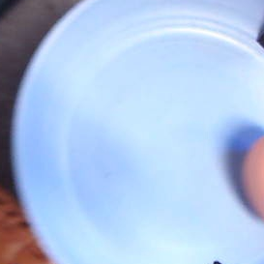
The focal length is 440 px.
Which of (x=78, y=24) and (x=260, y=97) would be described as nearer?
(x=78, y=24)

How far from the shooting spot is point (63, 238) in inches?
9.28

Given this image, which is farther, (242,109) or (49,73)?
(242,109)

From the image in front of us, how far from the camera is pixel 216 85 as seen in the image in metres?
0.281

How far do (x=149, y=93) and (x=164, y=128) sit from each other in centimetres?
2.6

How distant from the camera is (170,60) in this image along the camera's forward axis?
0.279m

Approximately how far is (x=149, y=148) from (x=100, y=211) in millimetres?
48

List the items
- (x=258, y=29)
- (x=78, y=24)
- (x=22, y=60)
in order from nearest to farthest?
1. (x=78, y=24)
2. (x=258, y=29)
3. (x=22, y=60)

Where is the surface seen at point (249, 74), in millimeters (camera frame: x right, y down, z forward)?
(73, -36, 281)

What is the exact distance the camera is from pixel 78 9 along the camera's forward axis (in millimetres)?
237

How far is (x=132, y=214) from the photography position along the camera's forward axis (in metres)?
0.258

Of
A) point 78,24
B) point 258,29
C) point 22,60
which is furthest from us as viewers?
point 22,60

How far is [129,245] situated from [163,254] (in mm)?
22

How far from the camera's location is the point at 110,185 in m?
0.262

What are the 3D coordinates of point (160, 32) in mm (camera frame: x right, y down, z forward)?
(17, -60, 272)

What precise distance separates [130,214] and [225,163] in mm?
66

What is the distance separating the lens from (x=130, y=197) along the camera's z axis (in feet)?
0.848

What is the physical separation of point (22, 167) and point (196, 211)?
10.4 centimetres

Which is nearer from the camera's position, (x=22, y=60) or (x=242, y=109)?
(x=242, y=109)

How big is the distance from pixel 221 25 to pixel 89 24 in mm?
81

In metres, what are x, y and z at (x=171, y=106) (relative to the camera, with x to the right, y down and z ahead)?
(0.025, -0.016, 0.277)

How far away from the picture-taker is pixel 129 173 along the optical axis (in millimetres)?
261

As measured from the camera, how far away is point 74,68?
261mm
